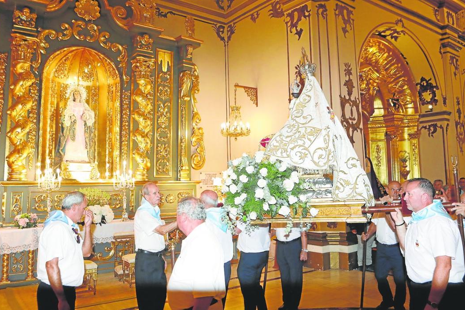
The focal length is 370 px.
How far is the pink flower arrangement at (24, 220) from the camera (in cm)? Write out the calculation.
Opposite edges: (13, 222), (38, 219)
Physical size ≈ 39.4 cm
Size in the image = √((38 - 13)² + (222 - 219)²) = 25 px
Distance = focal length · physical size / size in the image = 370 · 39.4 / 25 = 583.1 cm
